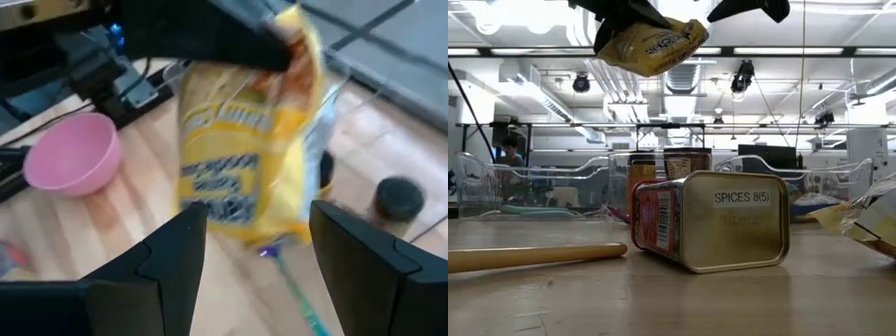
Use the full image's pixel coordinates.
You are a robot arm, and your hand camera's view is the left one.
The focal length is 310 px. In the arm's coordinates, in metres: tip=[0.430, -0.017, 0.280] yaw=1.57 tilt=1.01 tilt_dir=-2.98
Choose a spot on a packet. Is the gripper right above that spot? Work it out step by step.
Packet: at (242, 159)
Going straight down, the gripper lands at: (311, 332)
Gap right in the picture ≈ -0.012 m
Gap up in the picture ≈ 0.041 m
Picture right, in the arm's axes = (cos(yaw), sin(yaw)) = (cos(1.57), sin(1.57)) = (0.001, 1.000)
Picture up, in the arm's axes = (-sin(yaw), cos(yaw)) = (-1.000, 0.001)
Move = gap right × picture right + gap up × picture up = -0.012 × (0.001, 1.000) + 0.041 × (-1.000, 0.001) = (-0.041, -0.012) m
Target = tip + move = (0.430, -0.017) + (-0.041, -0.012) = (0.389, -0.029) m
Length of the move = √((-0.041)² + (-0.012)²) = 0.043 m
Lined up (within 0.02 m)? 0.043 ≥ 0.02, so no
